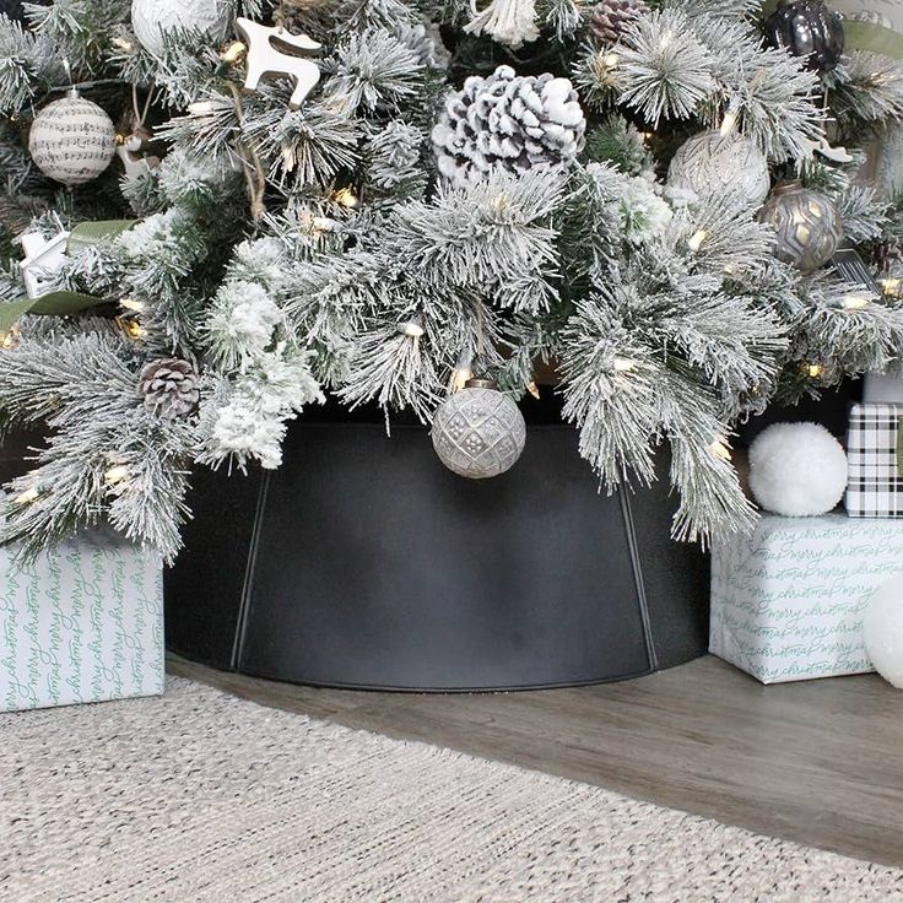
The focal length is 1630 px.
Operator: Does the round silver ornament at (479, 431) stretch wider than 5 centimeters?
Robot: yes
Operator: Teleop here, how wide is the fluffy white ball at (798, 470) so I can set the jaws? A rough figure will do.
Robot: Maybe 11 centimeters.
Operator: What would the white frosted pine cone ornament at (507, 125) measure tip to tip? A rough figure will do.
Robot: It's 15 centimeters long.
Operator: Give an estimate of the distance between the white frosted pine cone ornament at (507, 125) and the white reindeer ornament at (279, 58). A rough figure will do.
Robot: Approximately 23 centimeters.
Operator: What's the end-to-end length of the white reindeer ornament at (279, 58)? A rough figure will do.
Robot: Roughly 10 centimeters.
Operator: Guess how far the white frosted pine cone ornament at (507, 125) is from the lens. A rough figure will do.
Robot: About 159 centimeters.
